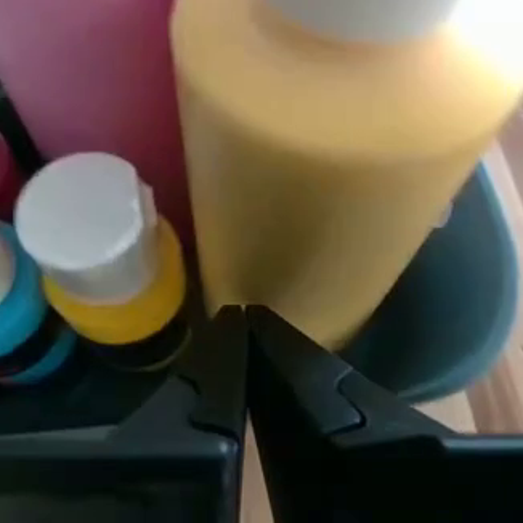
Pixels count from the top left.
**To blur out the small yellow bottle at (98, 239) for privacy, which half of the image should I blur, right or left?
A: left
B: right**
A

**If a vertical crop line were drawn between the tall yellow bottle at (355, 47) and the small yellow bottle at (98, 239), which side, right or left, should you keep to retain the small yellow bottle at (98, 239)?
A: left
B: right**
A

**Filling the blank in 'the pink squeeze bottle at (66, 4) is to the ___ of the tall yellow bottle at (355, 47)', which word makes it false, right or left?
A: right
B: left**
A

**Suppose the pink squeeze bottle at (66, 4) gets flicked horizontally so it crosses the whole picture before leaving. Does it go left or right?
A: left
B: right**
B

